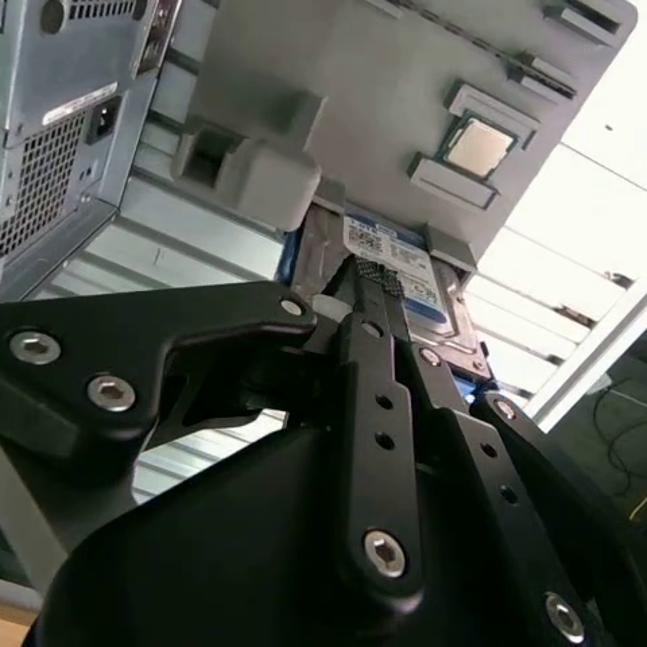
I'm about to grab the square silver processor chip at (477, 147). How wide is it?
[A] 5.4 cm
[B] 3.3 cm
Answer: B
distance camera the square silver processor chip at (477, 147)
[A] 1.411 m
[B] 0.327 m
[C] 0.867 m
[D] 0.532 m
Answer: B
